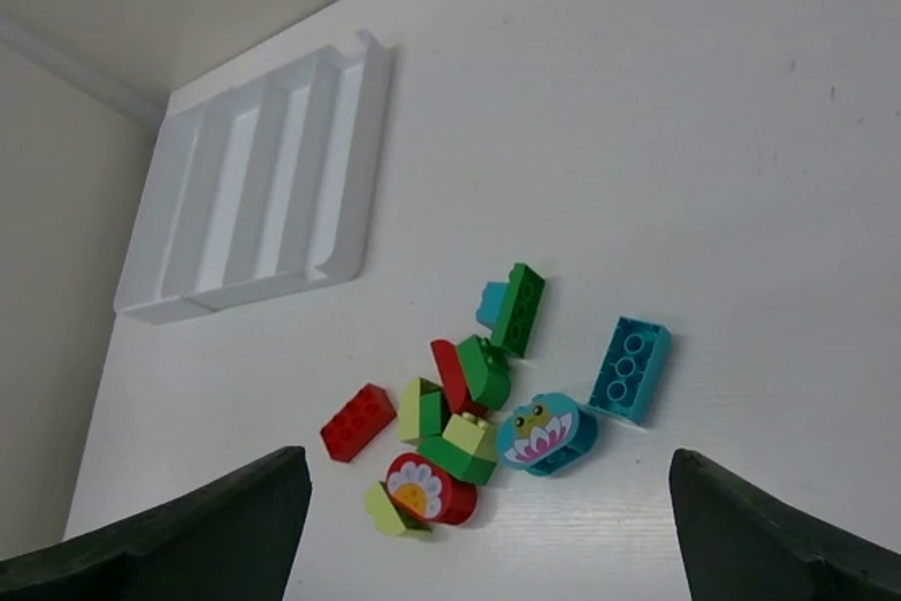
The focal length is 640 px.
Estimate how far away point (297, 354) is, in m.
0.599
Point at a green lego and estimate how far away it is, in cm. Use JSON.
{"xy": [523, 291], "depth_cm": 46.0}
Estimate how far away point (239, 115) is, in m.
0.770
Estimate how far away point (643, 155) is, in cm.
46.0
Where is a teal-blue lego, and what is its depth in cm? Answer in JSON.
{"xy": [638, 348], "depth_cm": 41.4}
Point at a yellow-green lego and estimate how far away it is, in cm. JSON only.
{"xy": [467, 432], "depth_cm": 43.8}
